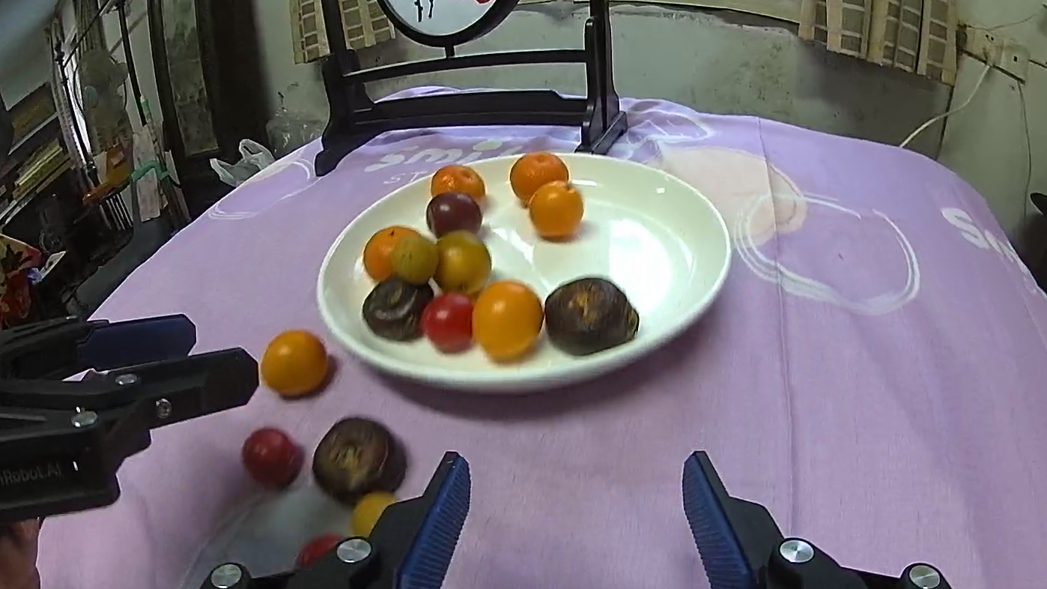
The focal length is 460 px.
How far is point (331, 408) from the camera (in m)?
0.221
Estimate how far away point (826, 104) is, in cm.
83.1
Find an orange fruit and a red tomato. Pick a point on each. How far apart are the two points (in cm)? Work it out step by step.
Orange fruit: pixel (506, 322), depth ≈ 21.5 cm
Red tomato: pixel (448, 315), depth ≈ 22.6 cm
Gap across the image ≈ 3.2 cm
Depth gap = 22.6 - 21.5 = 1.1 cm
Straight-line distance = √(gap across the image² + depth gap²) = √(3.2² + 1.1²) = 3.4 cm
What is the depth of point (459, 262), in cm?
24.8
